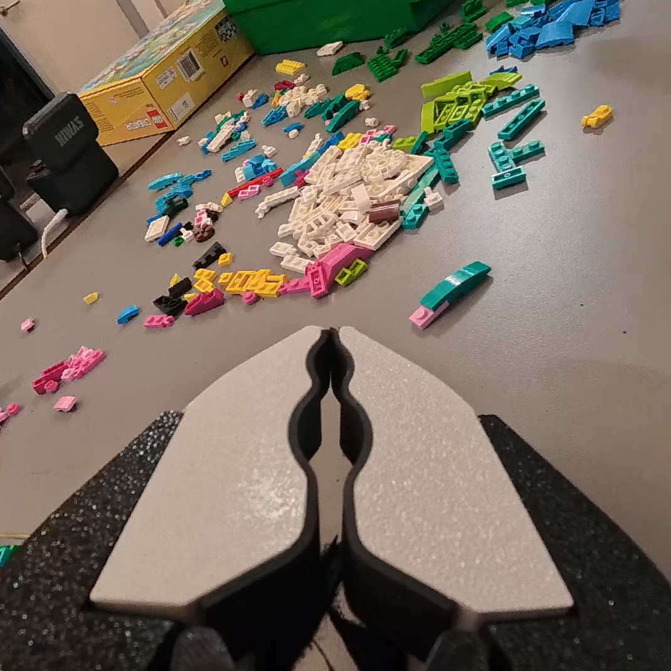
<question>Distance of the spot at (372, 605) from camera < 32 mm? (yes/no)</question>
<answer>no</answer>
<question>Check whether the distance from the camera to the spot at (236, 80) exceeds 1300 mm. (yes/no)</question>
<answer>no</answer>
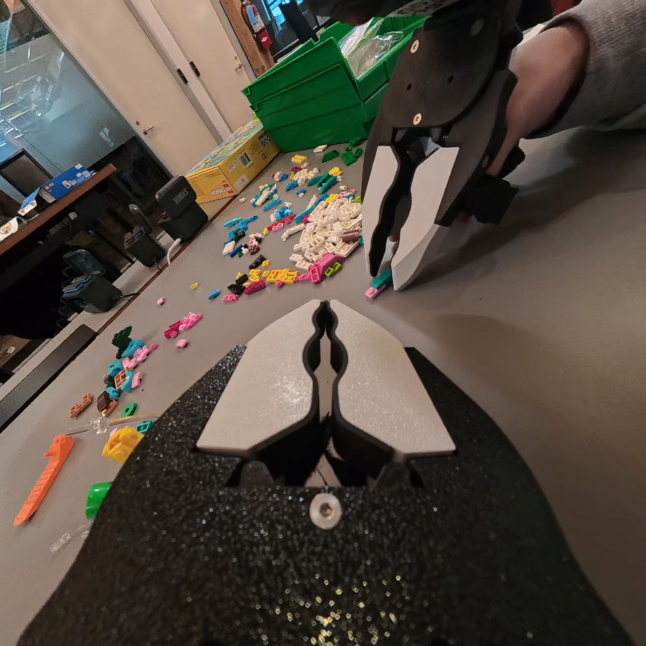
<question>Distance of the spot at (90, 75) from camera < 5600 mm? (yes/no)</question>
<answer>yes</answer>
<question>Check whether the distance from the camera to the spot at (494, 347) exceeds 90 mm. (yes/no)</question>
<answer>yes</answer>
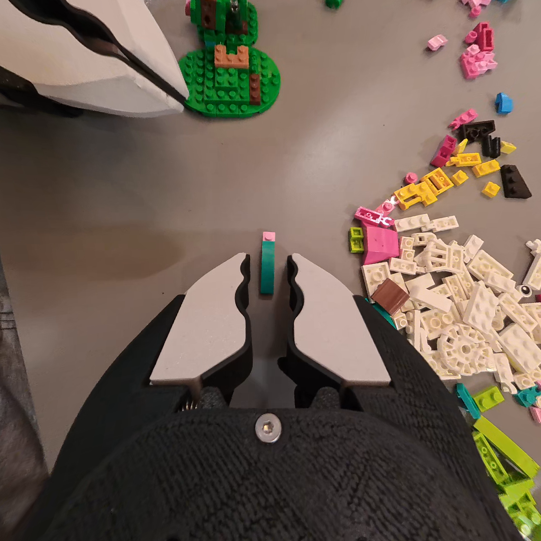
<question>Distance of the spot at (352, 396) from camera < 30 mm? (yes/no)</question>
<answer>no</answer>
<question>Check whether the distance from the camera to the spot at (488, 411) exceeds 100 mm. (yes/no)</question>
<answer>yes</answer>
